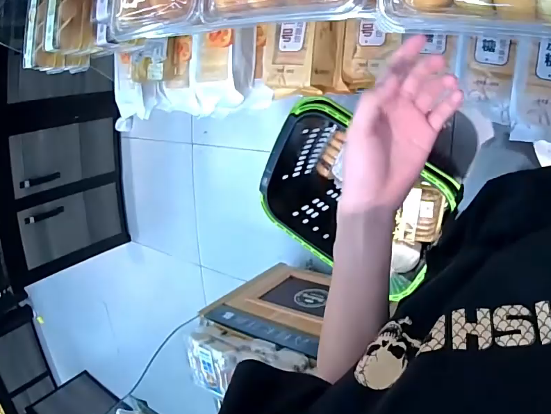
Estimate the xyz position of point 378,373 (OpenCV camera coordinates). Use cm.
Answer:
(6.5, 11.4, 27.3)

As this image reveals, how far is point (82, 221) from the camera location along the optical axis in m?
2.407

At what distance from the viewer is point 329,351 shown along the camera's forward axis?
0.398m

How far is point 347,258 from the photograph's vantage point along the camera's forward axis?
1.193 ft

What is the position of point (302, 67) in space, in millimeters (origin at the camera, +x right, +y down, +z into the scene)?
(38, -242, 724)

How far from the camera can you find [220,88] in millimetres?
786

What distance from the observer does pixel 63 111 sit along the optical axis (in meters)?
2.035

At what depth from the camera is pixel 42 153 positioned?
1.997m

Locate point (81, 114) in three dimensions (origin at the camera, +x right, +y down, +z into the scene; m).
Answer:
(-1.087, -0.472, 2.109)

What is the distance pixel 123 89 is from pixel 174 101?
14.0 cm

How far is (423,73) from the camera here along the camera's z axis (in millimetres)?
321

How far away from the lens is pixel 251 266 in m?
2.096

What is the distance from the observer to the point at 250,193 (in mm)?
1925
